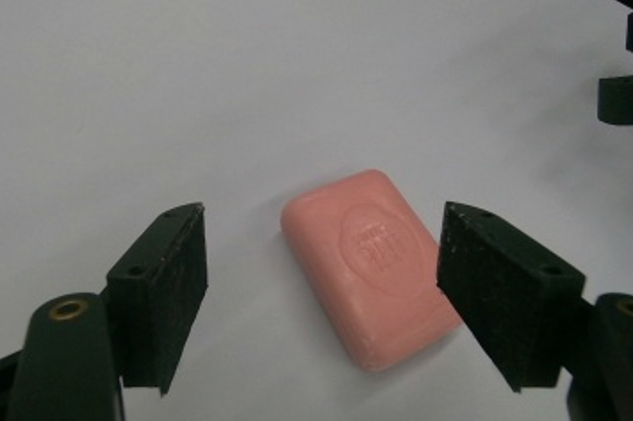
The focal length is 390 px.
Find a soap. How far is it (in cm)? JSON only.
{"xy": [371, 264], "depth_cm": 15.3}
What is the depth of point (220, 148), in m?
0.21
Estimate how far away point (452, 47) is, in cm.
27.2
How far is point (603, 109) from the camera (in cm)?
19.7
